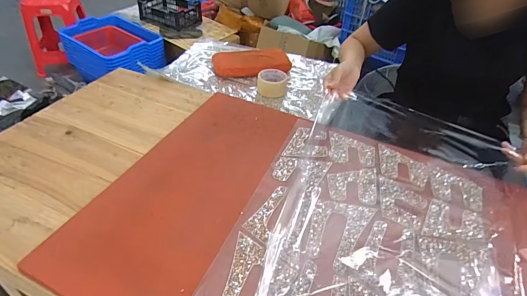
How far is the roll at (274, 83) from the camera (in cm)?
104.9
